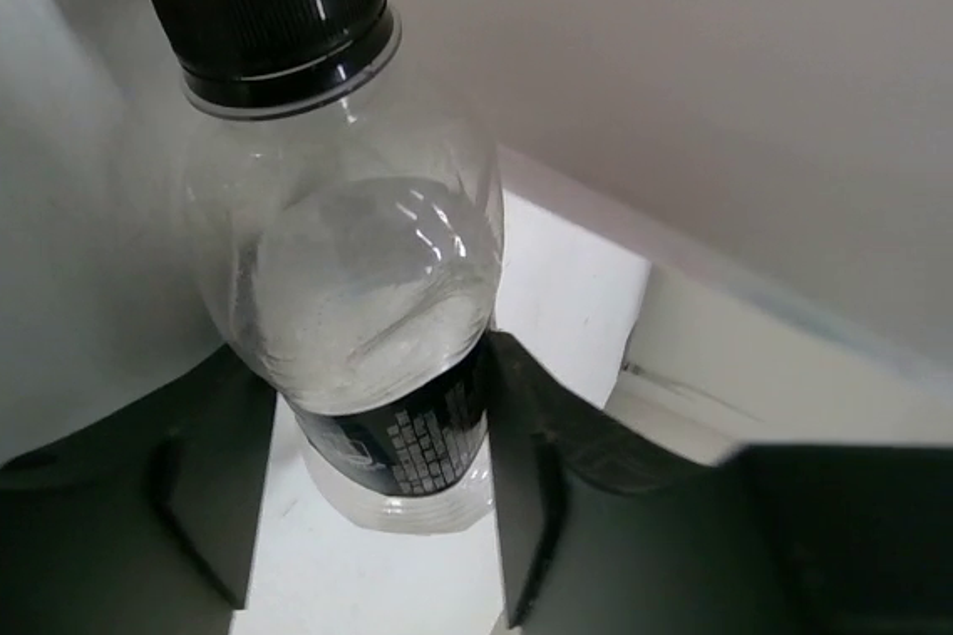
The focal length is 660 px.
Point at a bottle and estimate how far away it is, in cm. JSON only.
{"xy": [344, 193], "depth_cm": 9.6}
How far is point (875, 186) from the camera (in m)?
0.085
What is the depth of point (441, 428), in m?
0.125
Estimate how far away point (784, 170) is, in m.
0.092
